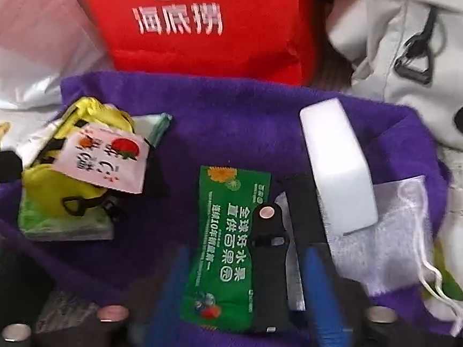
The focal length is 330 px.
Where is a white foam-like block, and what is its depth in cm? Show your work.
Pixel: (340, 168)
Opposite edges: (313, 174), (365, 157)
Size in pixels = √((365 - 313)² + (174 - 157)²) = 55 px
Real size ≈ 3.1 cm
Depth = focal length × real size / size in pixels = 330 × 3.1 / 55 = 18.6 cm
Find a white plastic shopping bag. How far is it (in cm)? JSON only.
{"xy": [20, 33], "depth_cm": 27.6}
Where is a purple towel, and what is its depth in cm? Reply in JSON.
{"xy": [232, 123], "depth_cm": 30.1}
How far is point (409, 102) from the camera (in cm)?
24.8
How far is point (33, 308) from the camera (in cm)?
19.4
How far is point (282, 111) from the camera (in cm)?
28.6
